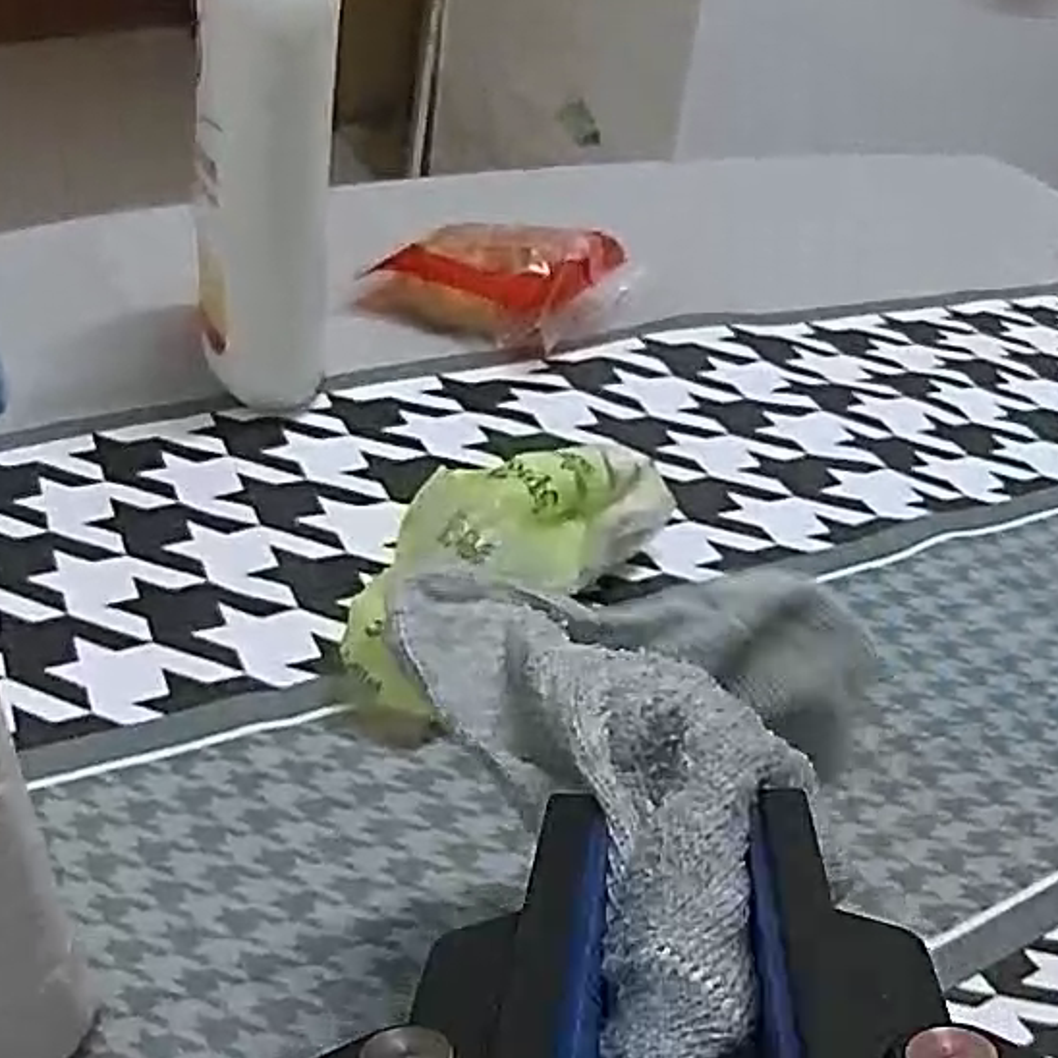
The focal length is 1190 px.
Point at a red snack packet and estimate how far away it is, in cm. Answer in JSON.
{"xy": [518, 288], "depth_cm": 37.8}
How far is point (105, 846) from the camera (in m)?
0.206
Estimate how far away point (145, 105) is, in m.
2.701
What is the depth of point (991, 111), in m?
1.653
